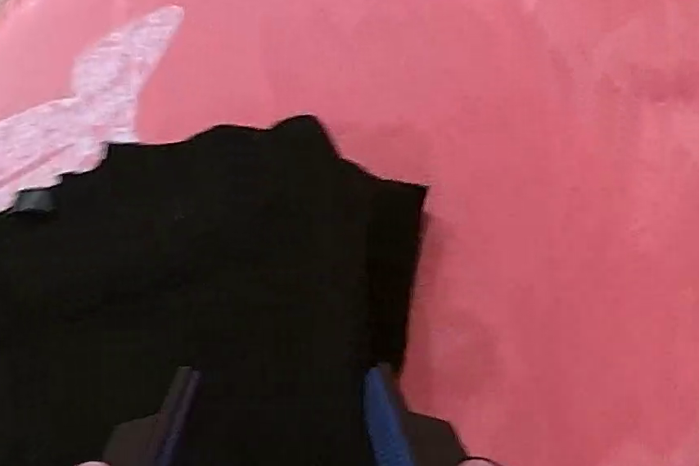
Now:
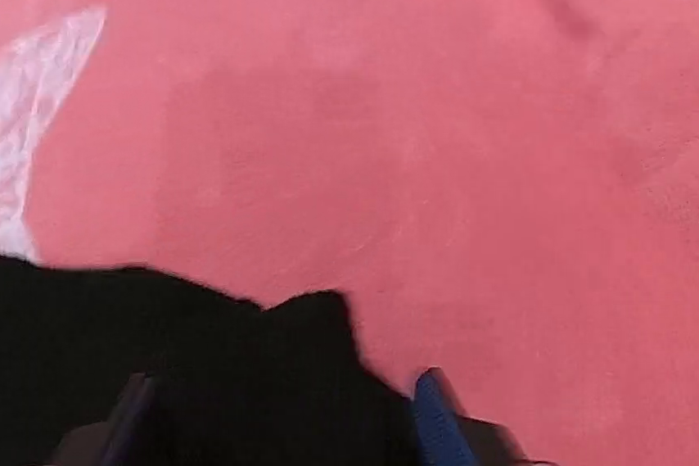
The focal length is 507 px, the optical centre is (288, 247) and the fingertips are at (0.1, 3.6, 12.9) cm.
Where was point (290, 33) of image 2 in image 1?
[326, 14]
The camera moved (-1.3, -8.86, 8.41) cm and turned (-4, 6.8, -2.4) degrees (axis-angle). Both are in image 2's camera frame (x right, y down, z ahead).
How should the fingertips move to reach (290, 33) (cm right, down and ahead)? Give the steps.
In image 1: (326, 14)
Lens distortion: too large to triangulate
Depth by eye ≈ 24.8 cm
Right of the camera ≈ 0.1 cm
Down from the camera ≈ -11.2 cm
Offset = (right, down, depth) − fingertips = (0.1, -11.2, 24.8) − (0.1, 3.6, 12.9) = (0.0, -14.8, 11.9) cm
Between the fingers? no
